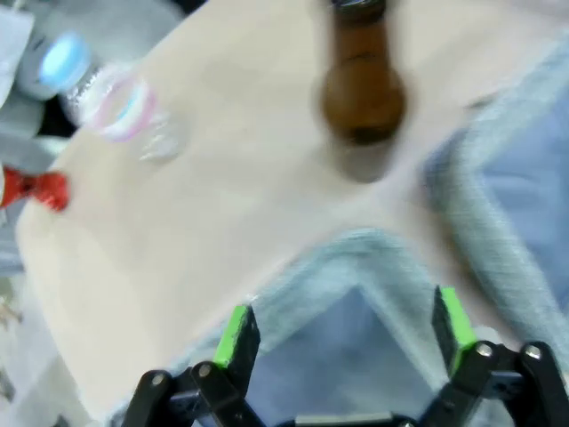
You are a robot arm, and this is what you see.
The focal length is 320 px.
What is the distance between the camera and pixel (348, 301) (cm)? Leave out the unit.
24.8

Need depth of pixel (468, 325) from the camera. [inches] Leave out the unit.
3.9

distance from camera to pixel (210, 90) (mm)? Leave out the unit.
308

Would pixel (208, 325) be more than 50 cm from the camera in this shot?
no

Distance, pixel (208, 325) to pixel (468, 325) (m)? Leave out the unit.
0.239

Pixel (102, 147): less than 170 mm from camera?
no

